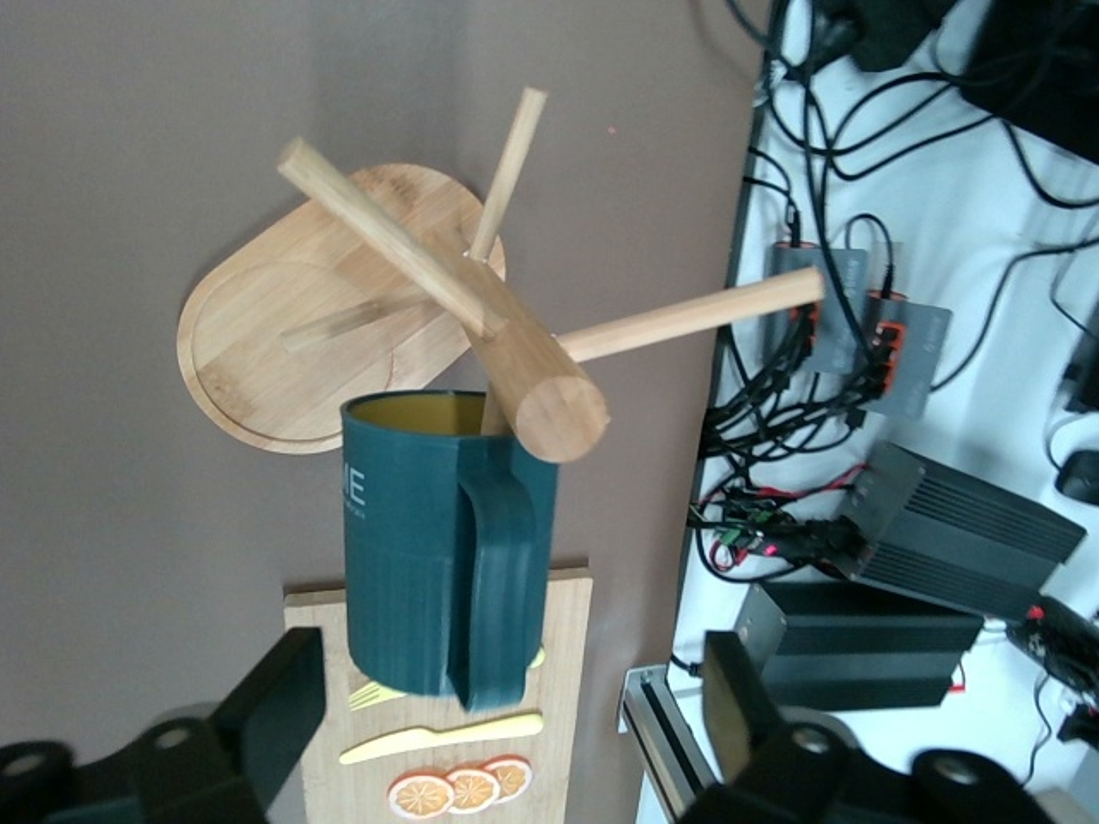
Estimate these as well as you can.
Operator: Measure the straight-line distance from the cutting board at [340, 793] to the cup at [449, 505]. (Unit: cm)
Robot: roughly 49.6cm
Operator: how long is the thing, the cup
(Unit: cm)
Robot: roughly 10.7cm
